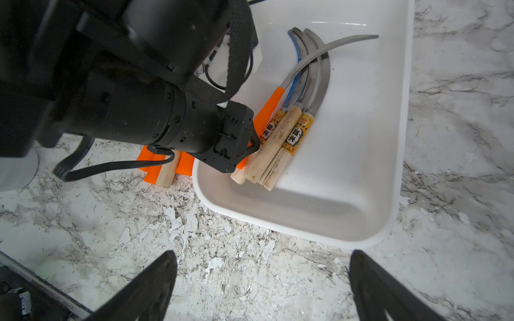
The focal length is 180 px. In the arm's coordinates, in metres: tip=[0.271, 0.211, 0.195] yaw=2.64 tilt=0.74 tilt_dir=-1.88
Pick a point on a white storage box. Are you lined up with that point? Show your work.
White storage box: pixel (401, 139)
Where the gripper would land if lowered straight down: (276, 234)
Error right in the picture ~ 0.140 m
Error up in the picture ~ 0.097 m
Picture right, in the arm's axes = (cos(yaw), sin(yaw)) = (cos(2.64), sin(2.64)) = (-0.877, 0.481)
Picture up, in the arm's axes = (-sin(yaw), cos(yaw)) = (-0.481, -0.877)
Move = error right * picture right + error up * picture up = 0.140 * (-0.877, 0.481) + 0.097 * (-0.481, -0.877) = (-0.169, -0.018) m
New position = tip + move = (0.271, 0.211) + (-0.169, -0.018) = (0.102, 0.193) m
Length of the move = sqrt((-0.169)**2 + (-0.018)**2) = 0.170 m
Lined up (within 0.02 m)? 0.170 >= 0.02, so no
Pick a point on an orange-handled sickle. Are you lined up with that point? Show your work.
Orange-handled sickle: pixel (271, 104)
Where the gripper would land if lowered straight down: (276, 234)
Error right in the picture ~ -0.009 m
Error up in the picture ~ 0.183 m
Picture right, in the arm's axes = (cos(yaw), sin(yaw)) = (cos(2.64), sin(2.64)) = (-0.877, 0.481)
Picture up, in the arm's axes = (-sin(yaw), cos(yaw)) = (-0.481, -0.877)
Move = error right * picture right + error up * picture up = -0.009 * (-0.877, 0.481) + 0.183 * (-0.481, -0.877) = (-0.080, -0.165) m
New position = tip + move = (0.271, 0.211) + (-0.080, -0.165) = (0.191, 0.046) m
Length of the move = sqrt((-0.080)**2 + (-0.165)**2) = 0.183 m
Lined up (within 0.02 m)? 0.183 >= 0.02, so no
